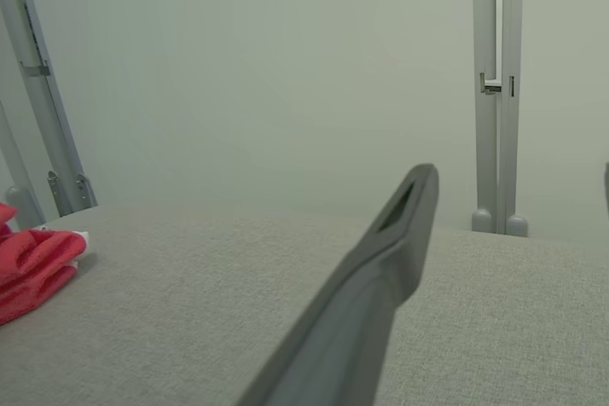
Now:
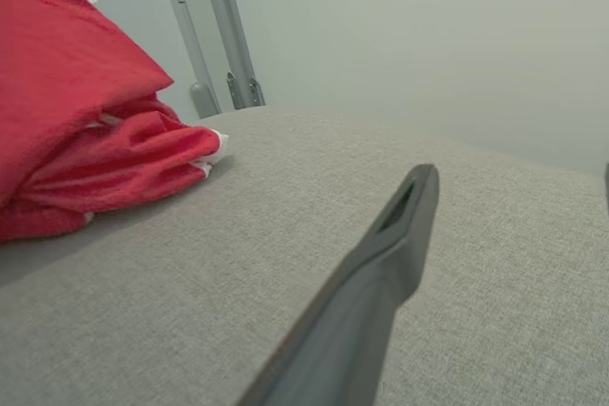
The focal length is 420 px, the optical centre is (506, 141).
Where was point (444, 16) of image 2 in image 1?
[293, 103]
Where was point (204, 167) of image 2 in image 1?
[74, 265]
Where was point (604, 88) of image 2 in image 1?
[438, 153]
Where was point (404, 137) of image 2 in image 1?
[261, 215]
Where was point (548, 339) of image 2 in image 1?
hidden
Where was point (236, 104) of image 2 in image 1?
[59, 202]
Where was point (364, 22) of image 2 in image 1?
[212, 111]
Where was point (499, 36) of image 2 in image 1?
[345, 117]
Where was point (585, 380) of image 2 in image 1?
[395, 347]
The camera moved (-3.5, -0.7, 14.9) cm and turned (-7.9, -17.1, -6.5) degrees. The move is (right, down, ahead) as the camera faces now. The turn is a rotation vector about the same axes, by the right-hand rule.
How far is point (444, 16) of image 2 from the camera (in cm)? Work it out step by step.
Same point in image 1: (293, 103)
Lens distortion: small
With the camera's turn undone = (293, 103) rotated by (7.9, 17.1, 6.5) degrees = (438, 34)
Shift in y = 34 - 16 = 18 px
Pixels from centre = 34 - 141 = -107 px
Depth = (focal length · move down - pixels from centre · move ahead) / shift = (420 · (-0.7) - (-107) · 14.9) / 18 = (-294 - (-1594.3)) / 18 = 1300.3 / 18 = 72.2 cm
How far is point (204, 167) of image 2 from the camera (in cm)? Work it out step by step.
Same point in image 1: (74, 265)
Lens distortion: too large to triangulate
Depth by eye ≈ 35.0 cm
